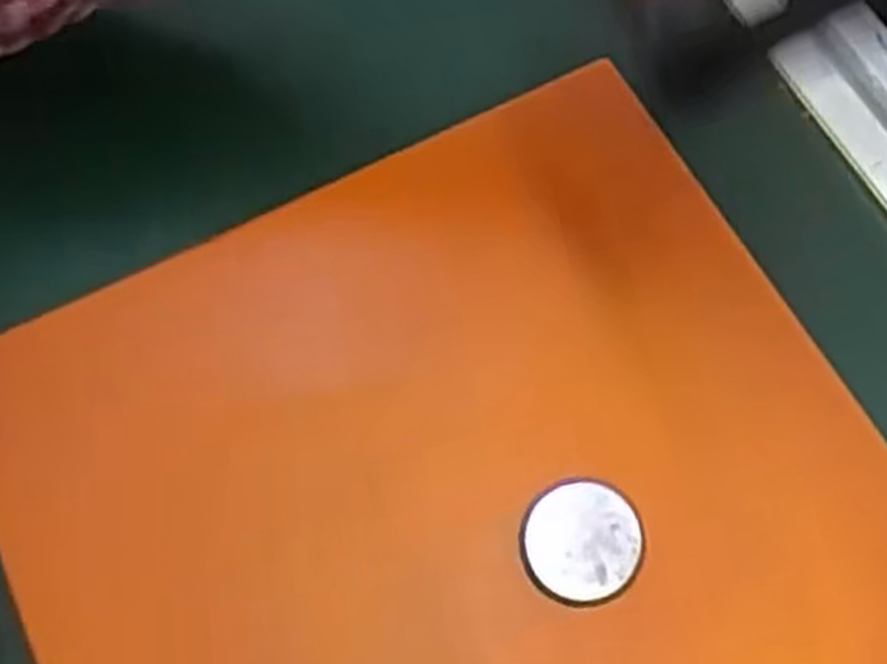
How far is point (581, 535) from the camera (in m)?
0.280
